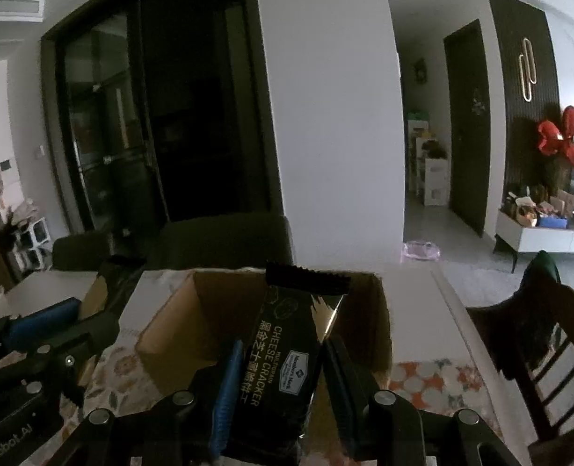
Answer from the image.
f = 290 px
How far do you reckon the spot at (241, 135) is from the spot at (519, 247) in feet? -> 6.6
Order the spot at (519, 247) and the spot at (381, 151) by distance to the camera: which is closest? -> spot at (381, 151)
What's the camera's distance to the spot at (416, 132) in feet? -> 11.3
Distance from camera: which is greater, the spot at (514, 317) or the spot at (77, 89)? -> spot at (77, 89)
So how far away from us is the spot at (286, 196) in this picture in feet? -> 4.5
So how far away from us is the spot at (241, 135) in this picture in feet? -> 4.7
